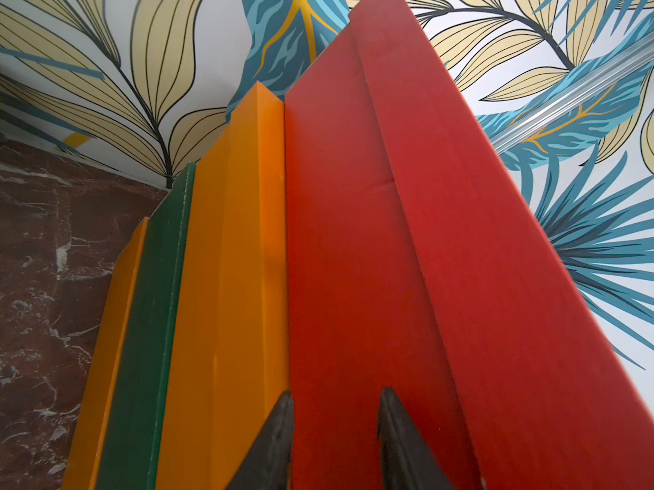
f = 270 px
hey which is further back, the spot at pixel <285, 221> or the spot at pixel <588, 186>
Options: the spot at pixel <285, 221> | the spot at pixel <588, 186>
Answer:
the spot at pixel <588, 186>
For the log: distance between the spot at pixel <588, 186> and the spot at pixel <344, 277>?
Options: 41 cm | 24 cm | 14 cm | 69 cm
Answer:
69 cm
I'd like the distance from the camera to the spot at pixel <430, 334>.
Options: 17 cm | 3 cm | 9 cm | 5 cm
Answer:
9 cm
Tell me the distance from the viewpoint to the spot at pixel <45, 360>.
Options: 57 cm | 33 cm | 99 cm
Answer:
33 cm
